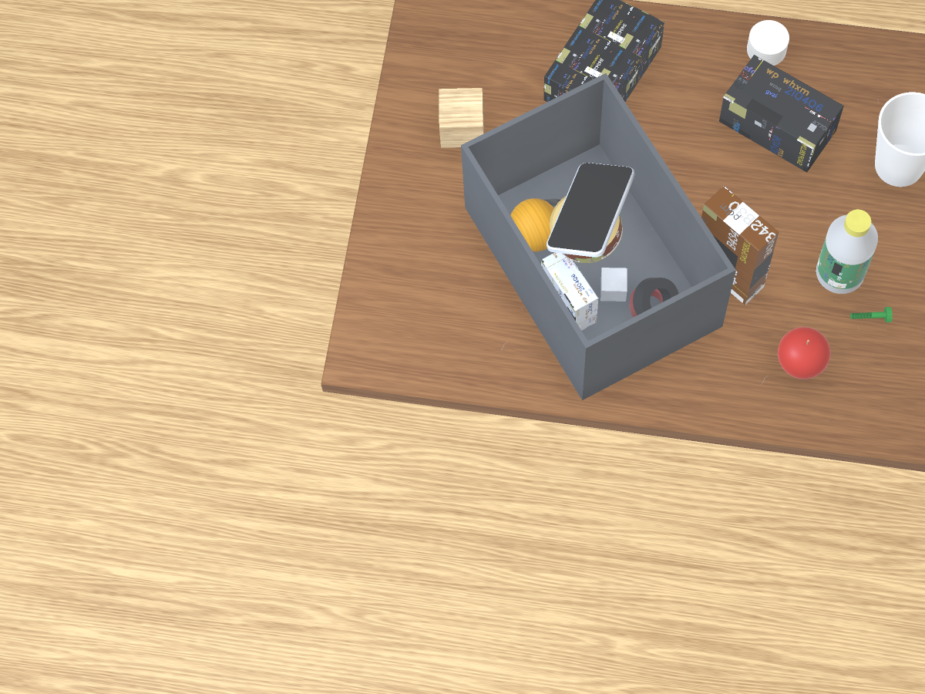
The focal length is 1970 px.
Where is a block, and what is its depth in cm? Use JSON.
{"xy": [613, 284], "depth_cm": 243.3}
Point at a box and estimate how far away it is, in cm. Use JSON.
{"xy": [741, 240], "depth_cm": 232.2}
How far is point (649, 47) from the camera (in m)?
2.534
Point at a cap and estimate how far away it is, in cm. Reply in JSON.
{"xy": [768, 42], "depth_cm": 255.9}
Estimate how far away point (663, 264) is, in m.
2.475
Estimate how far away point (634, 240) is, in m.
2.489
